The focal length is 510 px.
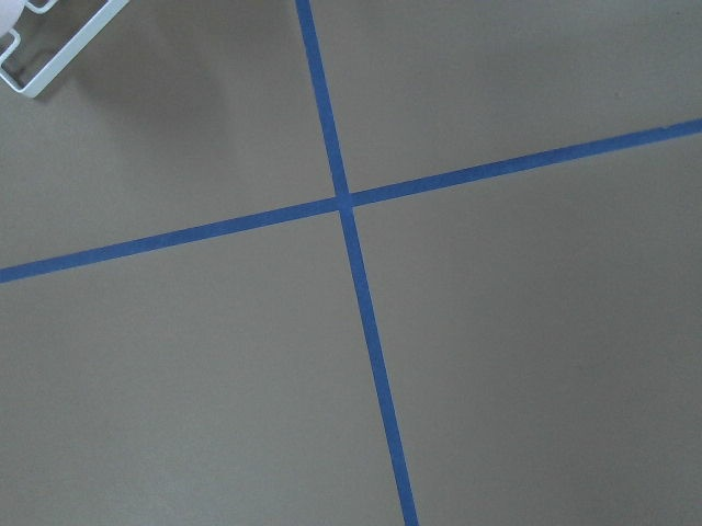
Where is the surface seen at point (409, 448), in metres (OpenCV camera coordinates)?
(0.042, 0.133, 0.371)

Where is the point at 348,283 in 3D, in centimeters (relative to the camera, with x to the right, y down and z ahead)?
(-0.2, 1.2, 36.6)

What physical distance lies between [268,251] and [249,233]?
18mm

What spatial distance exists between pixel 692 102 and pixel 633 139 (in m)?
0.049

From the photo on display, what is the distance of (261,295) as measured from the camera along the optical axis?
367 millimetres

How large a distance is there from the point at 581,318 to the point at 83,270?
14.16 inches

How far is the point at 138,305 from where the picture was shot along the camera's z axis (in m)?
0.368

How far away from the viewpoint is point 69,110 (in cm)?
36.2

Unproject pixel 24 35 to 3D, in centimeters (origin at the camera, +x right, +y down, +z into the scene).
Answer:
(-23.0, -16.3, 35.7)

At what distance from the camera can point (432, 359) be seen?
36.9 cm

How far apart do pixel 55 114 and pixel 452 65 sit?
0.931 feet

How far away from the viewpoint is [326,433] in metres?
0.371

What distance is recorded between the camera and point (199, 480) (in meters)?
0.373

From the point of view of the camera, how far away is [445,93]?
14.15 inches

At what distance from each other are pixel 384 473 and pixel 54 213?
0.304 metres

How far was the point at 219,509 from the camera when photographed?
1.224 ft

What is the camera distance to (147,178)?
364 mm

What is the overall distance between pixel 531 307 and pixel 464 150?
12.2 centimetres
